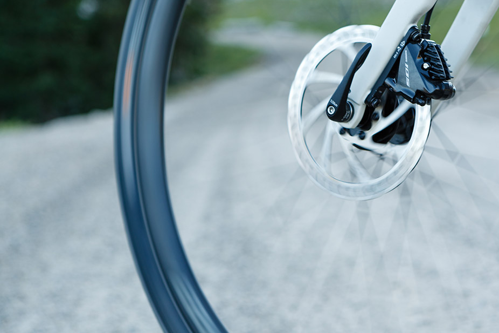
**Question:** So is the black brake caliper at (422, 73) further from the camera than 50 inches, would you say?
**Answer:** nope

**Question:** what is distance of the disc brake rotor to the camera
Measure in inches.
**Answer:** roughly 27.3 inches

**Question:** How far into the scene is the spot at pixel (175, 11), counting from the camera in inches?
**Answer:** roughly 26.9 inches

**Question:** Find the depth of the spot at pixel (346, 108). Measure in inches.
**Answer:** roughly 25.4 inches

